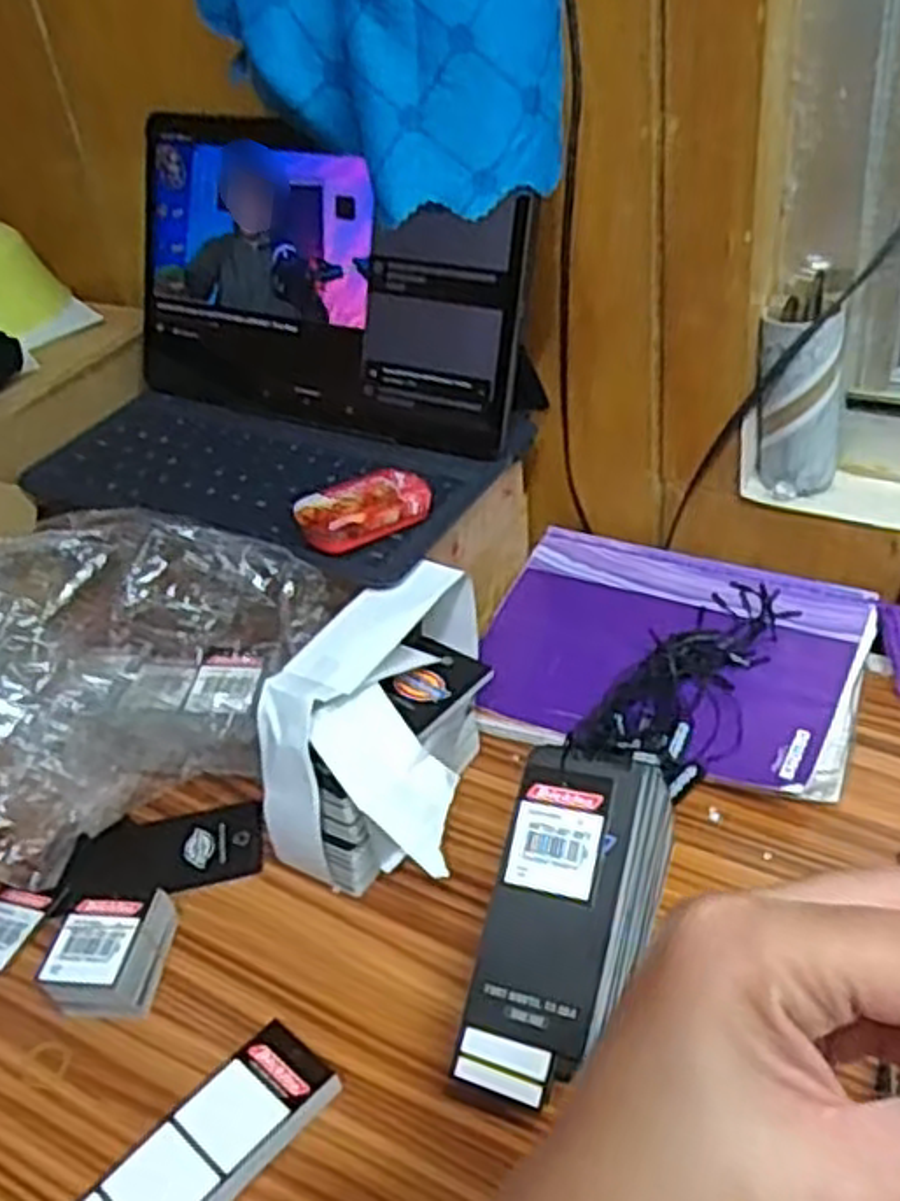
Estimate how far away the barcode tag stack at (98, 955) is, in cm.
47.5
